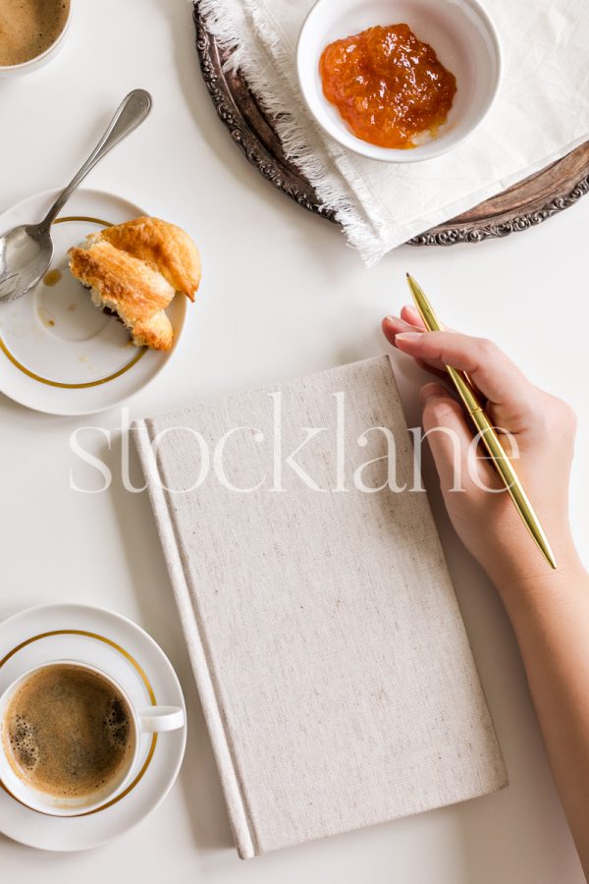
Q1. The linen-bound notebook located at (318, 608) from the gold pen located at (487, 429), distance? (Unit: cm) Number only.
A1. 11.1

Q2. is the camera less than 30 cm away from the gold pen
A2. Nope

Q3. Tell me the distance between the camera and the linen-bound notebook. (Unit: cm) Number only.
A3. 57.5

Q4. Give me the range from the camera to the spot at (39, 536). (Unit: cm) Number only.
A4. 58.0

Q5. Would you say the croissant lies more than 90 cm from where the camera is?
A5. Nope

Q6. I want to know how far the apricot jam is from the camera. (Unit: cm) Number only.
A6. 57.5

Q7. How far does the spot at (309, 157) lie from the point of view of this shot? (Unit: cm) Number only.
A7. 59.2

